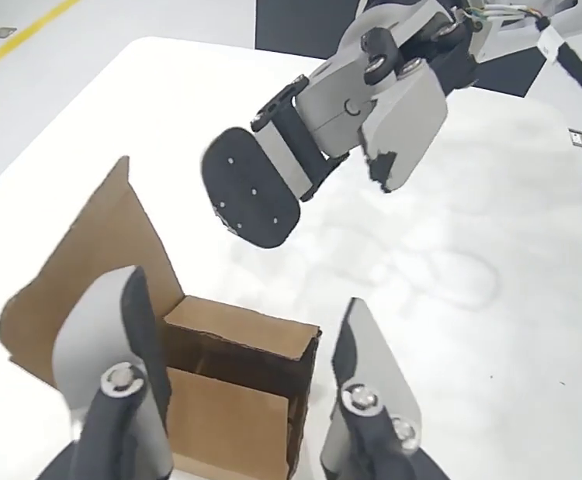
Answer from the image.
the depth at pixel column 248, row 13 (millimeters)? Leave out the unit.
2320
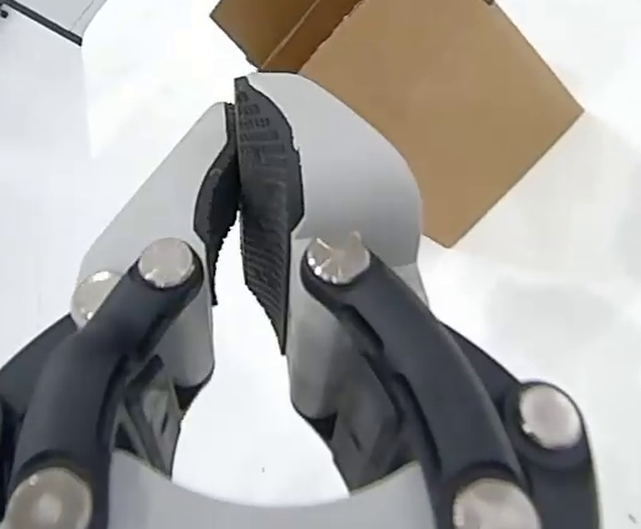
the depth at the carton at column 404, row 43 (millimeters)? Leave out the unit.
177
